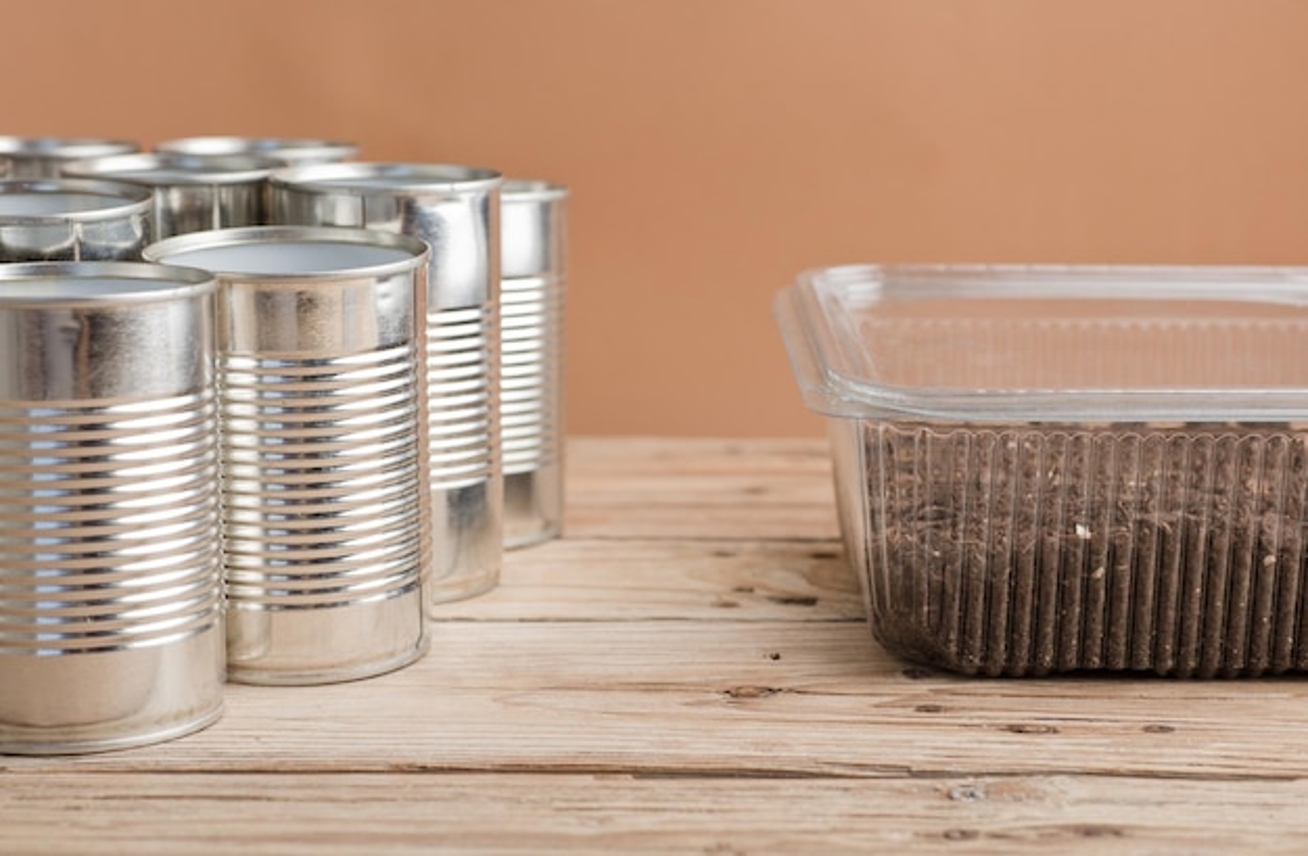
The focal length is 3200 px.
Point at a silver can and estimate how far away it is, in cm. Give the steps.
Position in the image: (320, 447)
Edge pixels: (308, 230), (329, 681)
Span in pixels = √((329 − 308)² + (681 − 230)²) = 451 px
Physical span ≈ 11.7 cm
Depth = focal length × physical span ÷ span in pixels = 3200 × 11.7 ÷ 451 = 83.0 cm
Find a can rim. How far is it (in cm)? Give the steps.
Position in the image: (293, 236)
Edge pixels: (147, 247), (429, 251)
Span in pixels = √((429 − 147)² + (251 − 247)²) = 282 px
Physical span ≈ 7.5 cm
Depth = focal length × physical span ÷ span in pixels = 3200 × 7.5 ÷ 282 = 85.1 cm
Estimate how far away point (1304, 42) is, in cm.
116.1
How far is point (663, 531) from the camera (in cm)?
99.3
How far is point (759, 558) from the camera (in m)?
0.963
